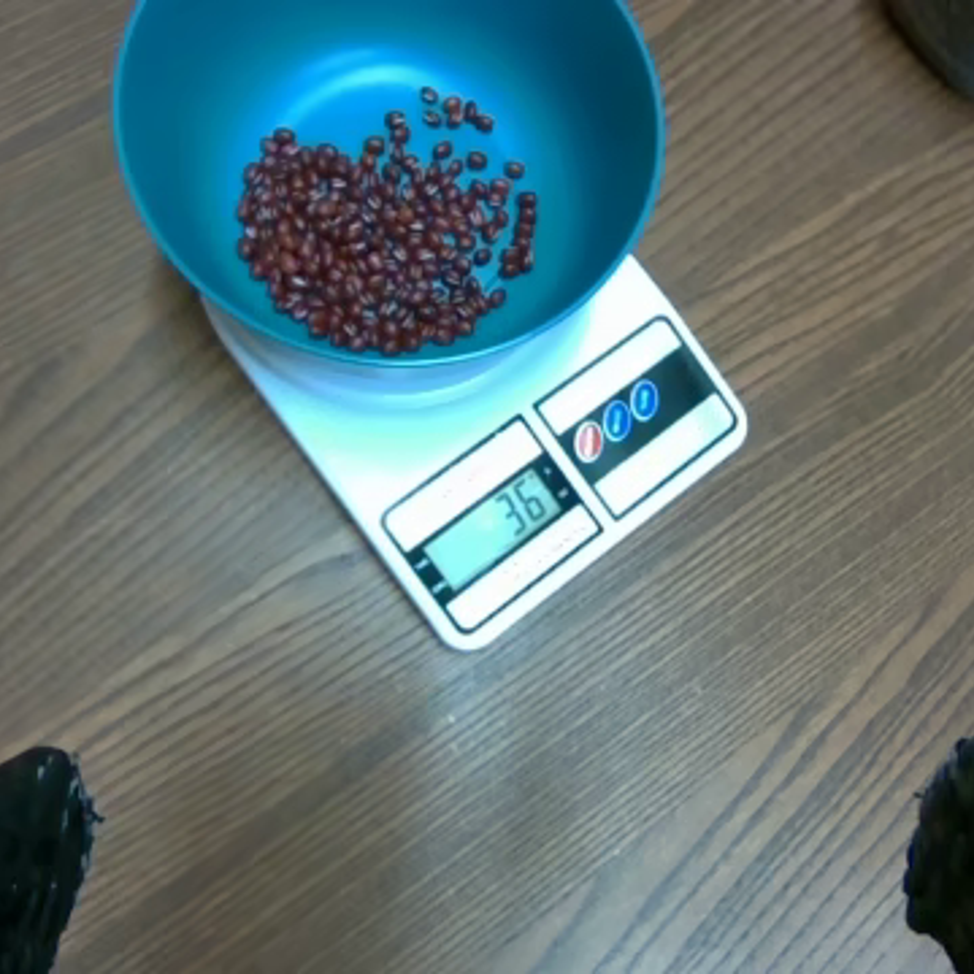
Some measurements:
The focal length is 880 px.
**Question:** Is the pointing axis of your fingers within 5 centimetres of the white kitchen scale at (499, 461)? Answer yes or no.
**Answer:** No

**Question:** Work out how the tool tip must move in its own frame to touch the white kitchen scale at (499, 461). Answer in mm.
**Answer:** 7 millimetres to the left, 64 millimetres down and 231 millimetres forward

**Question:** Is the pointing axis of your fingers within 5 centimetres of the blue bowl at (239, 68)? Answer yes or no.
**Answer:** No

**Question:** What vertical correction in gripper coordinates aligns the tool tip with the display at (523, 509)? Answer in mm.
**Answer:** 81 millimetres down

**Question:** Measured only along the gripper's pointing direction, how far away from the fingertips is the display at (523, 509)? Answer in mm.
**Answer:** Approx. 223 millimetres

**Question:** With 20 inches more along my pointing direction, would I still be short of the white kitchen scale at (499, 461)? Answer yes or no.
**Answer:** No

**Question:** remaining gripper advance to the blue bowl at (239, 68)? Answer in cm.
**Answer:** Approx. 26.8 centimetres

